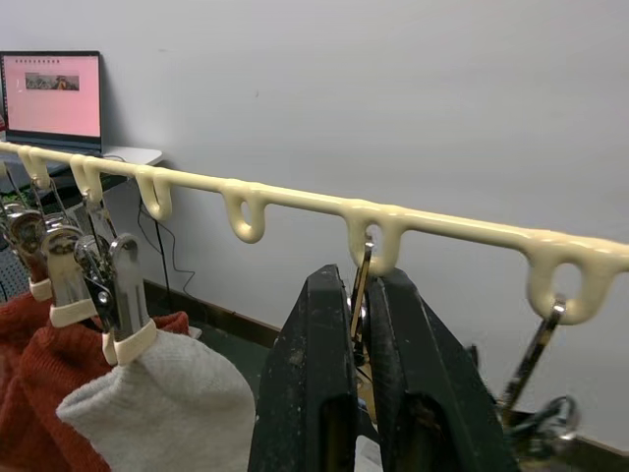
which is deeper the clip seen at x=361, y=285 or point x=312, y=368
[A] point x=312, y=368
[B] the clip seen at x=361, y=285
[B]
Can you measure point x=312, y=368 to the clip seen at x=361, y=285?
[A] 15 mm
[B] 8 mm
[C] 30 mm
[C]
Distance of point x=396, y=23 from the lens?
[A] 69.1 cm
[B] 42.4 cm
[A]
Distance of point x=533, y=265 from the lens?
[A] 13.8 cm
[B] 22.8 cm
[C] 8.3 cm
[C]
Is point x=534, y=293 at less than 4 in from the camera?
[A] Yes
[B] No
[A]
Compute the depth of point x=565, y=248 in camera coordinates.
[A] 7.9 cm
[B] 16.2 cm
[A]
